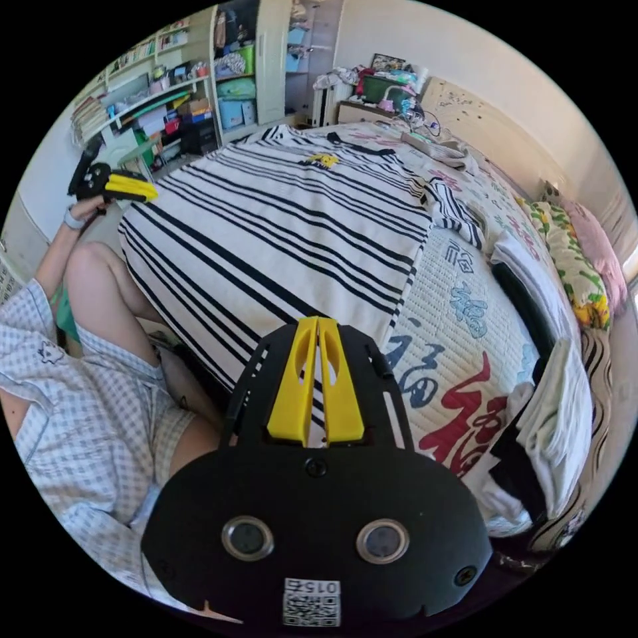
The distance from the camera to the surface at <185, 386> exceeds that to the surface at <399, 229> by 0.196 meters.
